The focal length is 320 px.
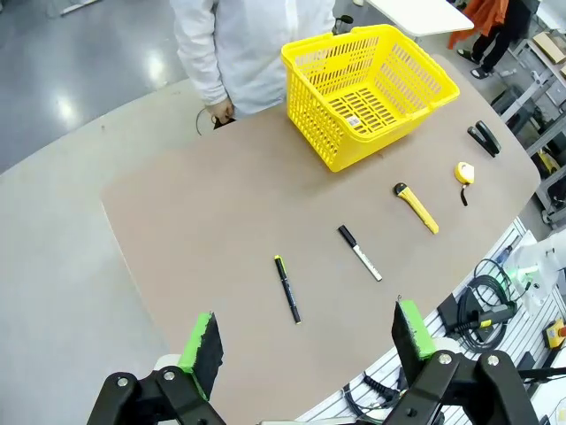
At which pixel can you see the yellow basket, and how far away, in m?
[370,88], 0.807 m

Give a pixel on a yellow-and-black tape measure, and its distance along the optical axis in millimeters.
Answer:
(464, 173), 735 millimeters

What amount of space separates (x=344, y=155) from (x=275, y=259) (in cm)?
24.0

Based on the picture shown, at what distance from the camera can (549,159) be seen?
188.6 centimetres

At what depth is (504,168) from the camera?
807mm

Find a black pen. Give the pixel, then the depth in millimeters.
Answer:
(287, 289), 582 millimeters

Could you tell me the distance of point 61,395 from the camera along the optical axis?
1079mm

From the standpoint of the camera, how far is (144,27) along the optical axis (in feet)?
6.76

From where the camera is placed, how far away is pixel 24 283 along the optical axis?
1.24 metres

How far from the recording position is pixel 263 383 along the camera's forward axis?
516mm

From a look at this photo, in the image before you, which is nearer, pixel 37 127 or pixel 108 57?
pixel 37 127

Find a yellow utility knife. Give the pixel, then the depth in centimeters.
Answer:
(416,206), 68.5 centimeters

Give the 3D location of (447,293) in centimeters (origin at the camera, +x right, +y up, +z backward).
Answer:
(37.1, -17.3, -63.1)

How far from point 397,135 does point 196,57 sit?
55.0 centimetres

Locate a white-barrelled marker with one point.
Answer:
[360, 252]

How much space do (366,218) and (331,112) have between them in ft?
0.83

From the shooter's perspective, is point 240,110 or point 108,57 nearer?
point 240,110

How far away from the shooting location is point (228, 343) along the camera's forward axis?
534 millimetres

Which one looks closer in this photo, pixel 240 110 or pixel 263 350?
pixel 263 350

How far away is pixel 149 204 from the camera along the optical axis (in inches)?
23.92

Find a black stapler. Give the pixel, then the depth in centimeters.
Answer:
(485, 138), 79.4 centimeters

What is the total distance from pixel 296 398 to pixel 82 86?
2220mm

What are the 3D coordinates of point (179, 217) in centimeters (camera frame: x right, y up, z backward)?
(-19.8, -0.4, -60.8)
